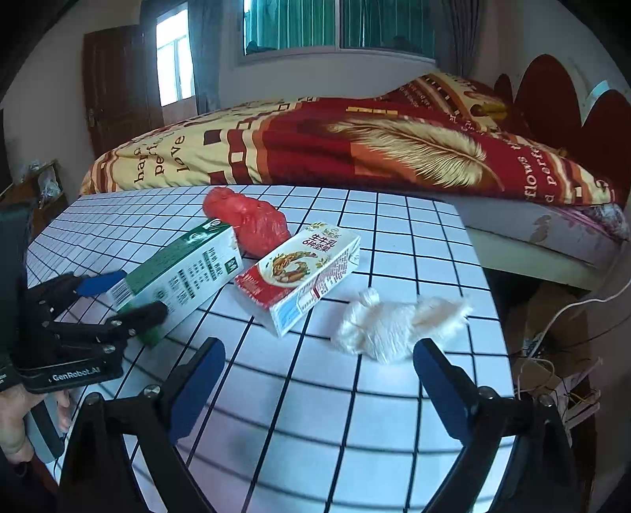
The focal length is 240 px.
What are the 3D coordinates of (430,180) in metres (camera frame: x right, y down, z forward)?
(0.189, -0.155, 0.359)

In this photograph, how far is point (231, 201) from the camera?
0.21 metres

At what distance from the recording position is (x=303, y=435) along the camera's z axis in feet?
0.41

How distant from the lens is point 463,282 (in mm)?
213

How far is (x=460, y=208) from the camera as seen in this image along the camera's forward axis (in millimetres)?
398

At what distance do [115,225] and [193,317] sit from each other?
0.35 meters

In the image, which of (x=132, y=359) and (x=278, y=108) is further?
(x=278, y=108)

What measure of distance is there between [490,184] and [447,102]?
882 millimetres

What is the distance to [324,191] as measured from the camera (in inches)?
14.57

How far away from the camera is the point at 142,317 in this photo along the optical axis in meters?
0.13

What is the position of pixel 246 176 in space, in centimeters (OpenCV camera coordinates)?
(-14.0, -18.6, 43.0)

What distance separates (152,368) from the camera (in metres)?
0.16

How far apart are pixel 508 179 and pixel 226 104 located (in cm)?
206.7

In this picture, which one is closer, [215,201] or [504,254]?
[215,201]

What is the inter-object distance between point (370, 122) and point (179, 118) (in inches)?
97.17

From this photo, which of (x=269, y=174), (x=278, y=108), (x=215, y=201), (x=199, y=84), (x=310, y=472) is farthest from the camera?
(x=199, y=84)

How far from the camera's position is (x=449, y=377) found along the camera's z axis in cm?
7.5

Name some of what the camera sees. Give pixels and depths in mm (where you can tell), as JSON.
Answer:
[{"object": "crumpled white tissue", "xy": [394, 323], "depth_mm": 145}, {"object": "crumpled red plastic bag", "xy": [252, 225], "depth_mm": 213}, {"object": "brown door", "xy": [114, 86]}]
